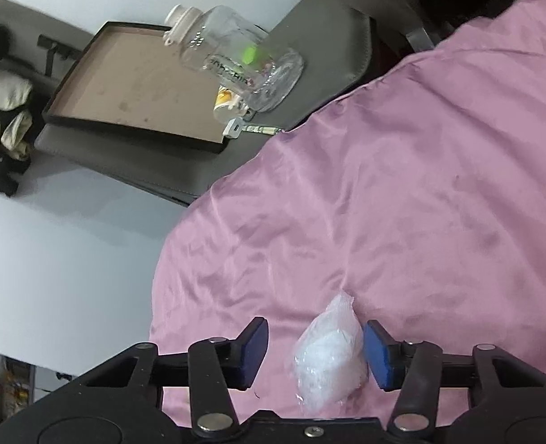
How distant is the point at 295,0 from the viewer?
2.189ft

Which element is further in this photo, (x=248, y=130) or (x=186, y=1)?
(x=186, y=1)

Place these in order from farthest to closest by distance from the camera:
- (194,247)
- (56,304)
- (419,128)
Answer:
(56,304) → (194,247) → (419,128)

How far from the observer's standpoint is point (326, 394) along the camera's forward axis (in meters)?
0.183

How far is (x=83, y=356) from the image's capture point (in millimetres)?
1190

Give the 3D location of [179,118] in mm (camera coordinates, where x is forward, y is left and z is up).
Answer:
(641, 193, 209)

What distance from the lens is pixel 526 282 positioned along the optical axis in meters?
0.126

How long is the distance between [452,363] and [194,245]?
43.5cm

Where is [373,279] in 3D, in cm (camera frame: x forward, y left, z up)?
(21.2, -6.6, -3.8)

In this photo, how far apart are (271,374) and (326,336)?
11.2cm

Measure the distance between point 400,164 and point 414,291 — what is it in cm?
8.5

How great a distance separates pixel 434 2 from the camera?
0.515 metres

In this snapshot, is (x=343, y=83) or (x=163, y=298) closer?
(x=343, y=83)

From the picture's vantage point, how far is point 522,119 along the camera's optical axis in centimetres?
15.1

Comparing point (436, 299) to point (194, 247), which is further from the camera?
point (194, 247)

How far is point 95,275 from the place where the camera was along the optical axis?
1.332 metres

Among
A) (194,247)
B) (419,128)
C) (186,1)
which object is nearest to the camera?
(419,128)

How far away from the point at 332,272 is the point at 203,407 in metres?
0.198

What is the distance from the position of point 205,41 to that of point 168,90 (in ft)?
0.903

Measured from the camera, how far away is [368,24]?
402 millimetres

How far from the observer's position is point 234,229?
1.294ft

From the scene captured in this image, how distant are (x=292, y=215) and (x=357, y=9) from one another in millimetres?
310

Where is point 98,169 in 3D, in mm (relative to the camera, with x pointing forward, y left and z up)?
(609, 354, 108)
